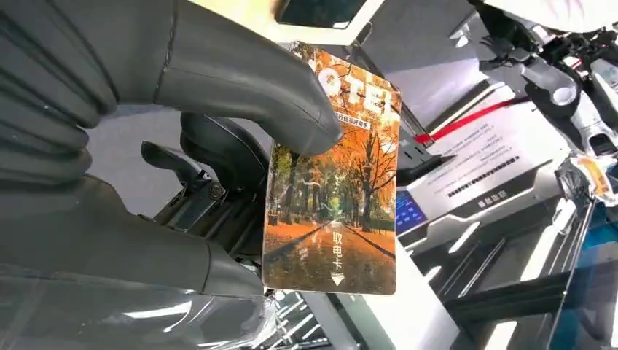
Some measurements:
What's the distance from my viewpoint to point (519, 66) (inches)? ~59.8 inches
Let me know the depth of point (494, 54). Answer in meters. ~1.605 meters
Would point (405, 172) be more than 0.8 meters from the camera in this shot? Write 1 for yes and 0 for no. 1
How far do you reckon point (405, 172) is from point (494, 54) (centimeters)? ~87.2 centimeters
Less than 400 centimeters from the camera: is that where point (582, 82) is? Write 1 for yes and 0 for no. 1
